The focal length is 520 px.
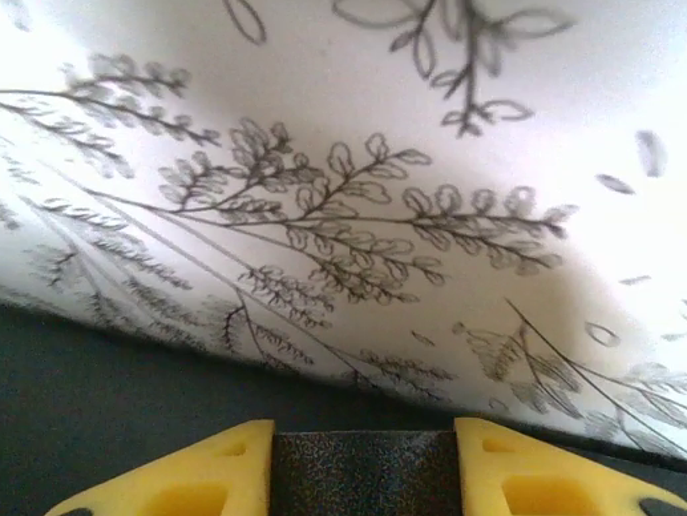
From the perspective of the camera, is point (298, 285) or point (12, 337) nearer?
point (298, 285)

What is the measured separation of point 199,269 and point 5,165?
3.1 centimetres

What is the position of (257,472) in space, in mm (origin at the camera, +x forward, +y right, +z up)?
(74, -12, -31)

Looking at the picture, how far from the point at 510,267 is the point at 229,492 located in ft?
0.153

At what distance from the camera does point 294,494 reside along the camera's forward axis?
0.079 m

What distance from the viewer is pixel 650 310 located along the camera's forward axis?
0.064 metres

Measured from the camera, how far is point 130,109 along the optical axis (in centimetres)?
5.7

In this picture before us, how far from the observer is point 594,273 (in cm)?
6.1

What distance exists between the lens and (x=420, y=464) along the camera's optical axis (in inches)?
3.17

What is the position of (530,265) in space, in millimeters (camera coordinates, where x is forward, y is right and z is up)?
(63, 23, -1)

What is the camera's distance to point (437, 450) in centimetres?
8.2

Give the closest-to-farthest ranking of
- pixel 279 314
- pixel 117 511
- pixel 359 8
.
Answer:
pixel 359 8, pixel 117 511, pixel 279 314

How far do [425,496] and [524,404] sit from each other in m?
0.032

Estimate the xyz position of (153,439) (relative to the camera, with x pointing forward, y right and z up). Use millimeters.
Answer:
(111, -41, -39)

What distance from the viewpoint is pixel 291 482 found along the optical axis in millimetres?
80

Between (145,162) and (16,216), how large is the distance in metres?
0.036

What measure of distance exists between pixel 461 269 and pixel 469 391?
43 millimetres

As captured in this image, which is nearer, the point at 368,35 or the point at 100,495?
the point at 368,35

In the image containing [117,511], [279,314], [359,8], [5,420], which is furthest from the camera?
[5,420]

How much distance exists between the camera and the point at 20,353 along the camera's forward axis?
4.72 inches

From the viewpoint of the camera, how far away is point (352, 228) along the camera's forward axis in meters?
0.065

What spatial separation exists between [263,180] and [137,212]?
0.080 ft

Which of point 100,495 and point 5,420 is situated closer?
point 100,495
